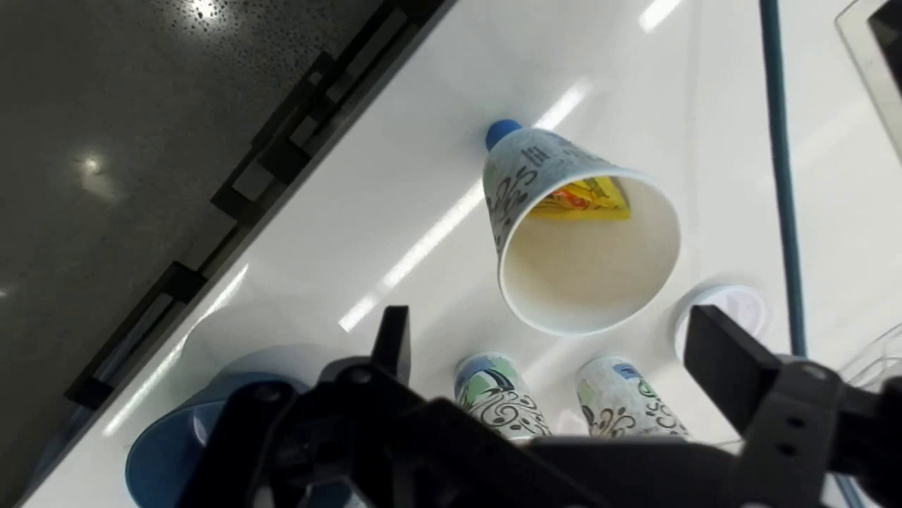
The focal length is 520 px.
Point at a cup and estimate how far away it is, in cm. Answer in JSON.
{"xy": [583, 269], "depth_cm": 28.5}
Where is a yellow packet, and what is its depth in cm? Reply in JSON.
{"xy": [587, 200], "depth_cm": 28.3}
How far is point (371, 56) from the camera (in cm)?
43.3
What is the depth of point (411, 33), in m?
0.42
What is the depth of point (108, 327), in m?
1.37
